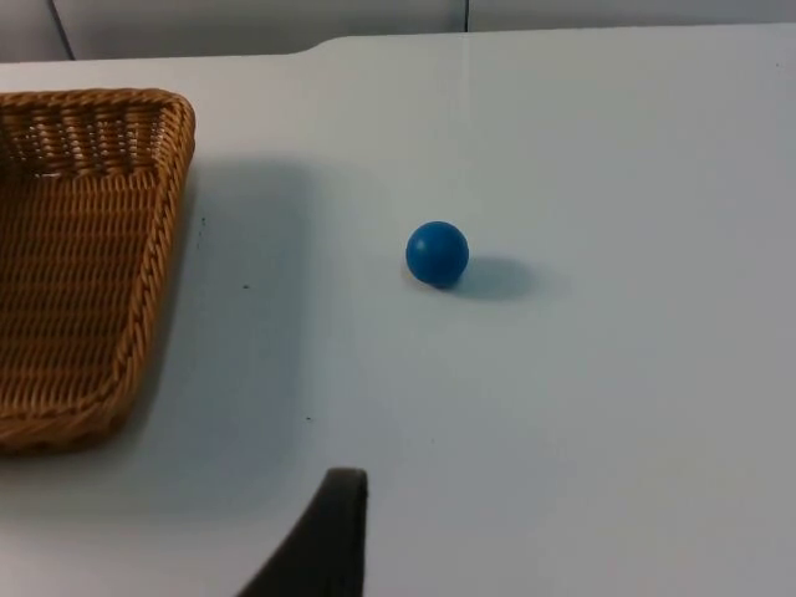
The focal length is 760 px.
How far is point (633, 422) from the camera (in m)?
0.444
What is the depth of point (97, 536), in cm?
40.6
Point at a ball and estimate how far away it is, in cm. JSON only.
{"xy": [437, 253], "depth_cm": 49.3}
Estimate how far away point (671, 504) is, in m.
0.411
